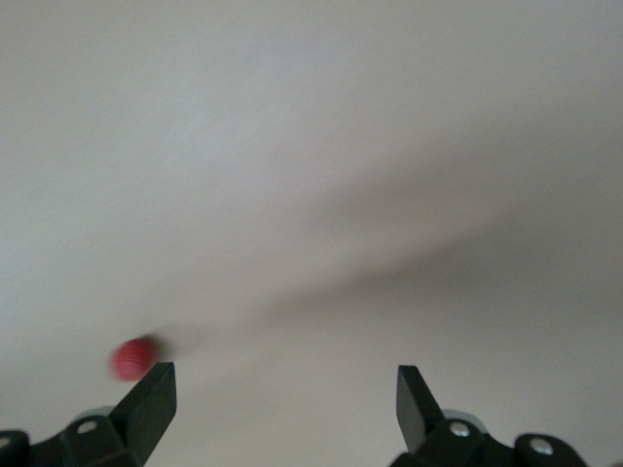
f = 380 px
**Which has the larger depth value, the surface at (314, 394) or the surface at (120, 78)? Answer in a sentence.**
The surface at (314, 394) is further.

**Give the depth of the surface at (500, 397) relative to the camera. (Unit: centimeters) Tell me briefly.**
Maybe 30.0cm.

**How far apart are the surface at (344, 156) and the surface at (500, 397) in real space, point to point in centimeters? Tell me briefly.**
About 22.9cm, straight-line.

